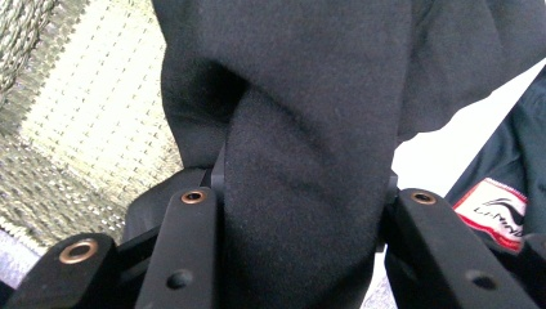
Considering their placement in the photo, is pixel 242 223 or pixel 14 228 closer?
pixel 242 223

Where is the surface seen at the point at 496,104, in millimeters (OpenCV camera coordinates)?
(240, -54, 298)

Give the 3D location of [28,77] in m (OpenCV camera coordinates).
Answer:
(-0.296, -0.093, 0.336)

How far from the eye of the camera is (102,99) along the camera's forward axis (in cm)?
33.3

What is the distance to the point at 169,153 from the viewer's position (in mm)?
328

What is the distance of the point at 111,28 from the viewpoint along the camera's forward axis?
32.6 centimetres

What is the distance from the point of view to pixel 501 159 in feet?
1.135

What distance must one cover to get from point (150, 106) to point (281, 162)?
0.299m

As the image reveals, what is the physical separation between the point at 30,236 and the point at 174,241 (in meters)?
0.240

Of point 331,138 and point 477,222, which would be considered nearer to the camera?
point 331,138

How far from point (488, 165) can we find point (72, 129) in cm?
51.7

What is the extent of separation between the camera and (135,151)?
0.331 m

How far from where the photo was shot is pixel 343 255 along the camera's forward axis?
0.235 feet

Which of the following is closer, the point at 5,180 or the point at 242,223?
the point at 242,223

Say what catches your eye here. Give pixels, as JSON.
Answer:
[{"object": "black cloth", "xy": [309, 129]}]

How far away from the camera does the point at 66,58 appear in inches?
13.08

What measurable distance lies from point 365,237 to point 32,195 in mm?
320

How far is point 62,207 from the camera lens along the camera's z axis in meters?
0.272
